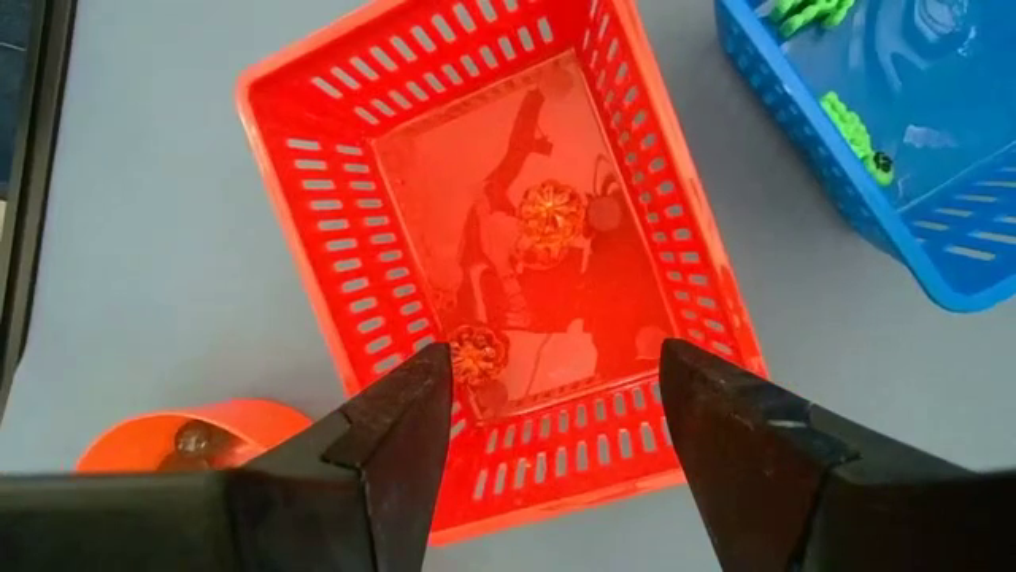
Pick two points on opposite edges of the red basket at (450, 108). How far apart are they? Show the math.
Real size ~ 11.3 cm
Opposite edges: (319, 319), (697, 179)
Size in the image = sqrt((697 - 319)**2 + (319 - 179)**2) = 403 px
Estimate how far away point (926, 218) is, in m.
0.160
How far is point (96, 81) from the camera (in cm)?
23.0
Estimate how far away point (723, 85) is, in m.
0.178
